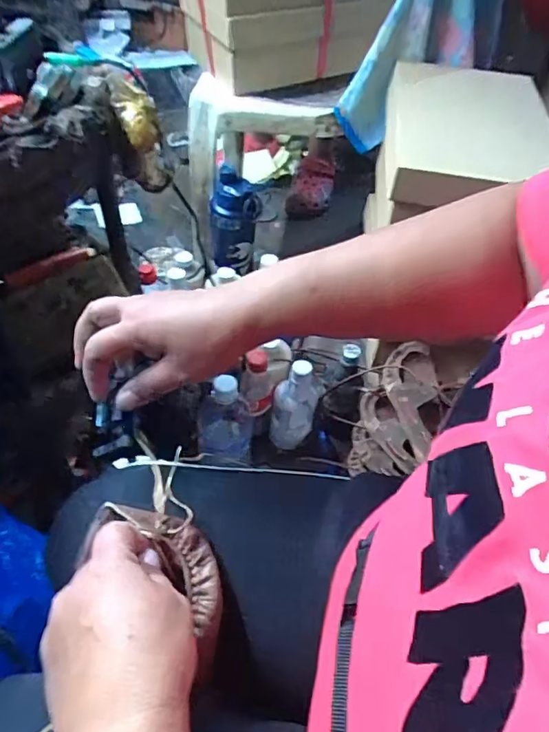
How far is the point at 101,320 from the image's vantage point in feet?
1.25

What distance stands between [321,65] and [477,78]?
14.18 inches

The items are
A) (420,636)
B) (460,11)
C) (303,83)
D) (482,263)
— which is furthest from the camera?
(303,83)

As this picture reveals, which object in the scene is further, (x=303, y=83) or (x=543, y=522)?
(x=303, y=83)

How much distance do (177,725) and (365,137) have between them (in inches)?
36.40

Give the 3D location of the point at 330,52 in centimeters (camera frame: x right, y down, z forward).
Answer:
(10.8, -60.5, 101.2)

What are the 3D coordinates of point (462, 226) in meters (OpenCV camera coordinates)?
(0.122, -0.090, 0.340)

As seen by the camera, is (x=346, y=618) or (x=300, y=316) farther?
(x=300, y=316)

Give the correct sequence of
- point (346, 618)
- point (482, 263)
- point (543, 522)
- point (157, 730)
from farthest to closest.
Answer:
point (482, 263), point (346, 618), point (157, 730), point (543, 522)

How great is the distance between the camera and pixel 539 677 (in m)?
0.14

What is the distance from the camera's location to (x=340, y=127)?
35.69 inches

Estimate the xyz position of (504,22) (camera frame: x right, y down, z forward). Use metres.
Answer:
(0.400, -0.598, 0.911)

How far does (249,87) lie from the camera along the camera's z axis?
95.3 cm

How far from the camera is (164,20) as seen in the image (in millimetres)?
1591

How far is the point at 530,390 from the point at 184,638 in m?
0.20

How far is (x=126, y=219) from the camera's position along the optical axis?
1259 millimetres

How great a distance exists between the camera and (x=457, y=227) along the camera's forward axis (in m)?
0.34

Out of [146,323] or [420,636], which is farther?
[146,323]

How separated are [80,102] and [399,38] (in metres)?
0.54

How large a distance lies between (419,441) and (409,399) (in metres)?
0.07

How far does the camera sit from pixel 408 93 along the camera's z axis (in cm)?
79.1

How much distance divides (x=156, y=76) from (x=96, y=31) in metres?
0.20

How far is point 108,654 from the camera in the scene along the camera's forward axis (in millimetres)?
238
